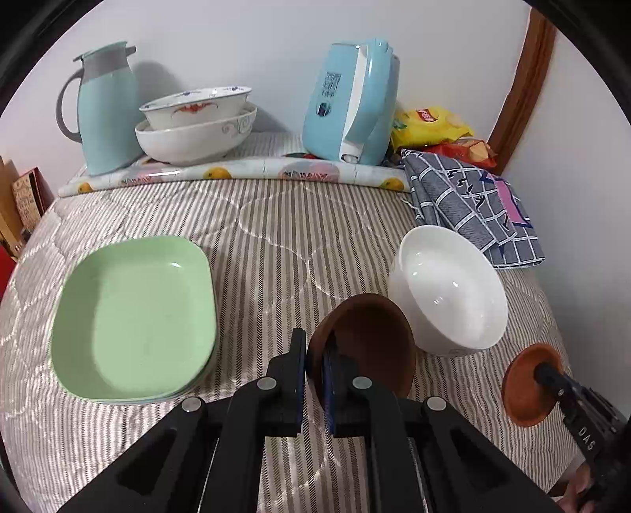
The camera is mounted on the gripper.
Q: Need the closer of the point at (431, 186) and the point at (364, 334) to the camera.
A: The point at (364, 334), by the look of it.
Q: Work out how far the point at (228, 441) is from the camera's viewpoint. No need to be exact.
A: 2 in from the camera.
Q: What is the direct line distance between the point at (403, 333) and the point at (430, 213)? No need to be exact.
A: About 9 in apart.
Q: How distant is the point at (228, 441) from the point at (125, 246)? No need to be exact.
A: I'd say 8 in.
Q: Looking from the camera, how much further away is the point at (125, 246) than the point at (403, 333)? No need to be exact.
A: By about 2 in.
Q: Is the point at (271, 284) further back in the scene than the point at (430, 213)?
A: No.
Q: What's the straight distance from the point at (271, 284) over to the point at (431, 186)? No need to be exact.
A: Approximately 9 in.
